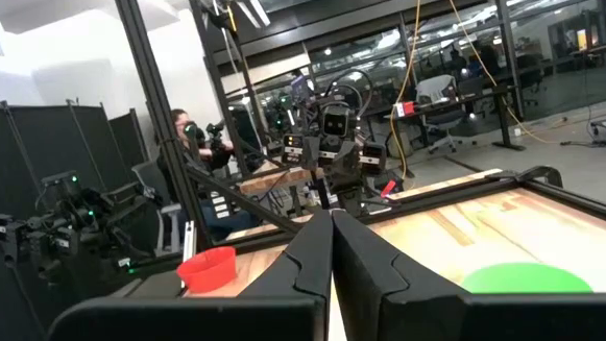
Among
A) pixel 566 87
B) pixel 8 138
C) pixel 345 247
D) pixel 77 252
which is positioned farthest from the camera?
pixel 566 87

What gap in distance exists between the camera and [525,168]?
3259 millimetres

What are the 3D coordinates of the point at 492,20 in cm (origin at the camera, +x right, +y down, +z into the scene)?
(223.7, -177.1, 397.8)

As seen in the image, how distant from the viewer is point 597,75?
3932 mm

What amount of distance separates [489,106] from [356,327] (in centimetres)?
481.4

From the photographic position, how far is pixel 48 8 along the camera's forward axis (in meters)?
3.364

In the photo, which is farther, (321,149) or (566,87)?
(566,87)

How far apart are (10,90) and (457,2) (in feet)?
15.647

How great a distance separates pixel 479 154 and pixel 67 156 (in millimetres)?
4276

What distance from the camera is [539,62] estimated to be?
13.048ft

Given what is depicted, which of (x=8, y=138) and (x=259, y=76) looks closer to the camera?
(x=8, y=138)

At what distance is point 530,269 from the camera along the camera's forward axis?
0.374 m

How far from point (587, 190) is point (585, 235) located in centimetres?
259.3

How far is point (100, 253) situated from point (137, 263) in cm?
8.8

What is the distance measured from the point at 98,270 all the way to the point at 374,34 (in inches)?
152.78

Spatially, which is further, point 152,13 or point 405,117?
point 405,117

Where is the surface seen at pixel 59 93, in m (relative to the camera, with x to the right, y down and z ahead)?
(-2.476, -0.787, 3.446)

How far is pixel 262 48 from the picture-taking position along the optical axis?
3997mm

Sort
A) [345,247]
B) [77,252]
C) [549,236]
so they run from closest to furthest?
1. [345,247]
2. [549,236]
3. [77,252]

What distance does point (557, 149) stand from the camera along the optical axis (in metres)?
3.579

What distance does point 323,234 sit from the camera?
8.6cm

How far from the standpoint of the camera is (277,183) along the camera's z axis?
1.696 meters

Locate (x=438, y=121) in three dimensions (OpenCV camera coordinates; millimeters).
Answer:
(1628, -591, 4085)
